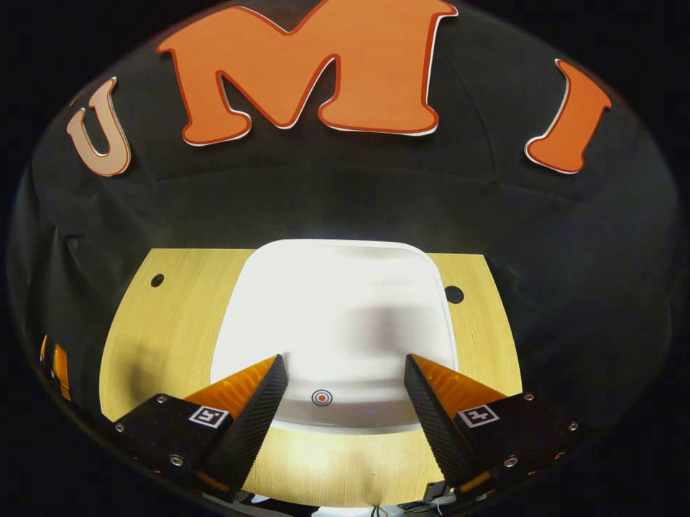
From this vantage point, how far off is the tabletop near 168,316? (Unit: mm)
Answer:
431 mm
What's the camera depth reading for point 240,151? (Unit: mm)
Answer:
267 mm
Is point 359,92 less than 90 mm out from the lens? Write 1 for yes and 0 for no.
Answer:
0
